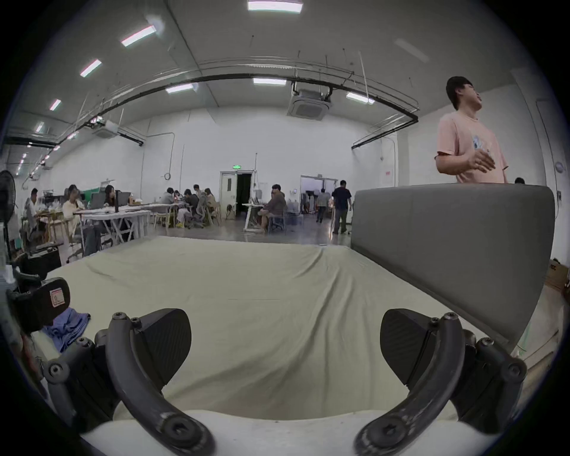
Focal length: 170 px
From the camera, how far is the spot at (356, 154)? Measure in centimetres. approximately 710.3 centimetres
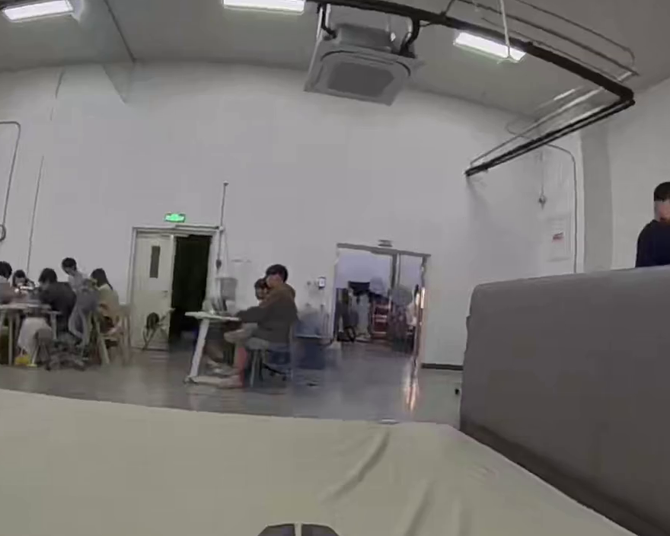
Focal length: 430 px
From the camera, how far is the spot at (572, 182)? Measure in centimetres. approximately 737.5 centimetres
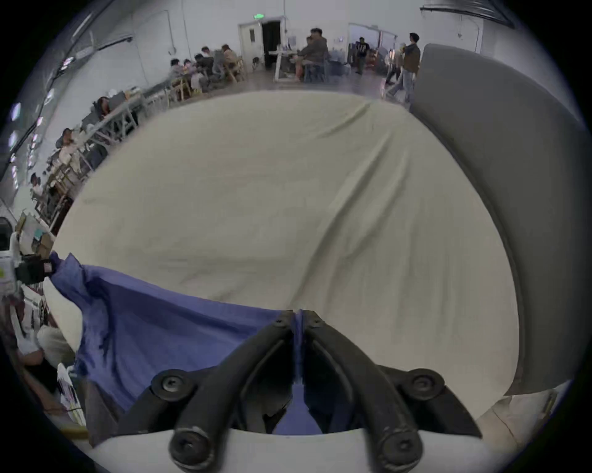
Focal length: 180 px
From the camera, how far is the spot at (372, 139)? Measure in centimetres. approximately 47.8 centimetres
